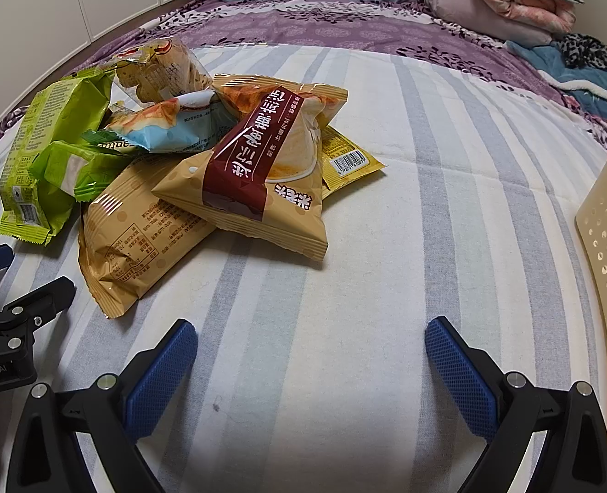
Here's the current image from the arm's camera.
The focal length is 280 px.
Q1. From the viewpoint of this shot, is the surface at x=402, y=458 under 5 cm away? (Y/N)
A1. N.

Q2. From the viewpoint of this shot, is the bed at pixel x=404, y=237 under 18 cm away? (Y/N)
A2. Y.

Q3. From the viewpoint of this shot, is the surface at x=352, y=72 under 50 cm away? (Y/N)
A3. Y.

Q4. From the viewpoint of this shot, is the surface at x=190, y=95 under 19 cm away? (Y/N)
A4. Y.

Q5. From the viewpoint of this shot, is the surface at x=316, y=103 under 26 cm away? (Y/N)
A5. Y.

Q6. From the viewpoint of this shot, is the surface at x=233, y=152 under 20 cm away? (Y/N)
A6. Y.

